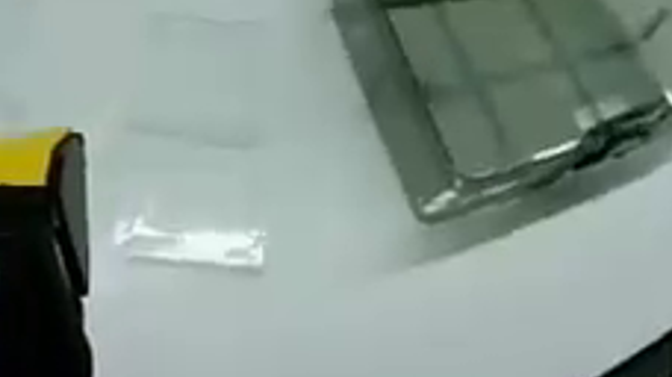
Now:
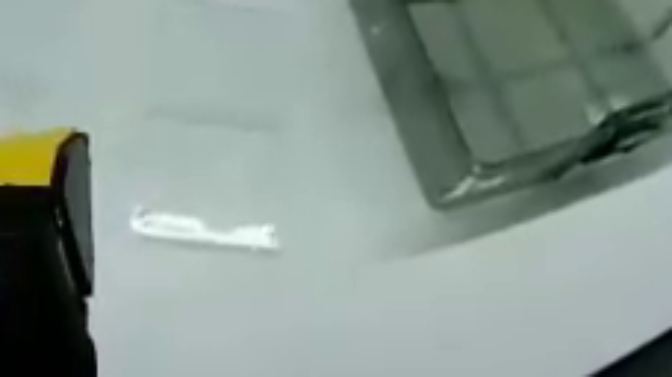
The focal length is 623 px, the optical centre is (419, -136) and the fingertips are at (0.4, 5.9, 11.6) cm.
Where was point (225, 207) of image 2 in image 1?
[210, 222]
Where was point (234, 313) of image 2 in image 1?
[223, 330]
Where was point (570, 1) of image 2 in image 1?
[557, 2]
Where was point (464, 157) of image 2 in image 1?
[447, 168]
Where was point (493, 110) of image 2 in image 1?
[478, 115]
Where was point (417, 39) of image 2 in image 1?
[398, 48]
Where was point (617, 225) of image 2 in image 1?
[607, 231]
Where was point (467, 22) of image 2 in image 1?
[451, 27]
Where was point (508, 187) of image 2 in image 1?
[496, 197]
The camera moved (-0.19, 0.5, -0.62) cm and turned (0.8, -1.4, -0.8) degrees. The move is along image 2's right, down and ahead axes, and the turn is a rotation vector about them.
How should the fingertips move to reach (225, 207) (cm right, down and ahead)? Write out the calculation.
Same point in image 1: (210, 222)
Lens distortion: too large to triangulate
Depth by eye ≈ 18.2 cm
Right of the camera ≈ -6.6 cm
Down from the camera ≈ 11.8 cm
Offset = (right, down, depth) − fingertips = (-6.6, 11.8, 18.2) − (0.4, 5.9, 11.6) = (-7.0, 5.9, 6.6) cm
Is that point where the fingertips would close? no
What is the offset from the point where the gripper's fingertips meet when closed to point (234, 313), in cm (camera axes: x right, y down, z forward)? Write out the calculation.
Same point in image 1: (223, 330)
Lens distortion: too large to triangulate
Depth by eye ≈ 15.2 cm
Right of the camera ≈ -5.8 cm
Down from the camera ≈ 14.2 cm
Offset = (right, down, depth) − fingertips = (-5.8, 14.2, 15.2) − (0.4, 5.9, 11.6) = (-6.2, 8.3, 3.6) cm
Is that point where the fingertips would close? no
